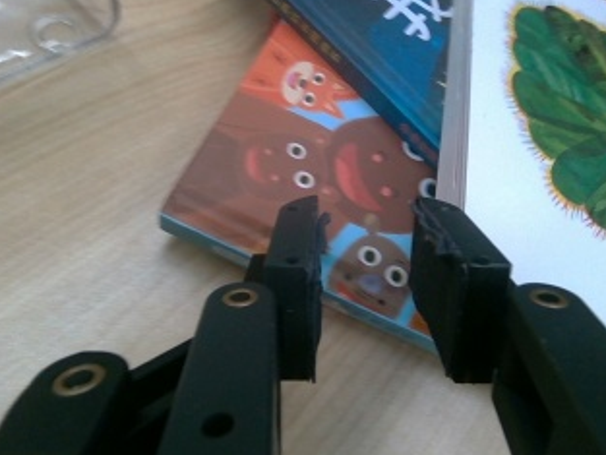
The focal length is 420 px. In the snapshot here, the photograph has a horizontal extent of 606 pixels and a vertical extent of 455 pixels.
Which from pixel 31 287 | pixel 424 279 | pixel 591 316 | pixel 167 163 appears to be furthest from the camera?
pixel 167 163

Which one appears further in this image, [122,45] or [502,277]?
[122,45]

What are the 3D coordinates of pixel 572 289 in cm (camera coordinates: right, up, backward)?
(6.2, -1.4, -9.4)

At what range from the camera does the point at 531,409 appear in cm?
6.6

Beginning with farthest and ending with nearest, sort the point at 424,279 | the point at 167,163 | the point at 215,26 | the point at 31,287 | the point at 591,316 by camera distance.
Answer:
the point at 215,26 → the point at 167,163 → the point at 31,287 → the point at 424,279 → the point at 591,316

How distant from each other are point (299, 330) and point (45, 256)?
0.087 metres

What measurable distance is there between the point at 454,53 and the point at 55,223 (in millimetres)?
140

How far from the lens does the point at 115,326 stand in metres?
0.118

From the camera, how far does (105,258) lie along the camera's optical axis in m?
0.124

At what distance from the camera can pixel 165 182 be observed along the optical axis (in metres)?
0.137

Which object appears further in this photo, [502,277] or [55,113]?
[55,113]

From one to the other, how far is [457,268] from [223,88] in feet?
0.377

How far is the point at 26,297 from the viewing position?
11.6 cm

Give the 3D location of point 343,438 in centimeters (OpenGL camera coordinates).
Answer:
(1.2, -6.1, -12.1)

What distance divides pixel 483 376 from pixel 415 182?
0.235 feet

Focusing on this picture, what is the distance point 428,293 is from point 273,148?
0.212 ft

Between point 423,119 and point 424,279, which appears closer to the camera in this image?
point 424,279

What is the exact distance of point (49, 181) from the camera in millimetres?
128

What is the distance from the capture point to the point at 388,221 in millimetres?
127

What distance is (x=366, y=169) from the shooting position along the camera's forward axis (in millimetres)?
132

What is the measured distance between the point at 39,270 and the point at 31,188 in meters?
0.025

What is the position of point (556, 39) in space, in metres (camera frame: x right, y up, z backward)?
(0.091, 0.068, -0.146)

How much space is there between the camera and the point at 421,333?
0.117 m
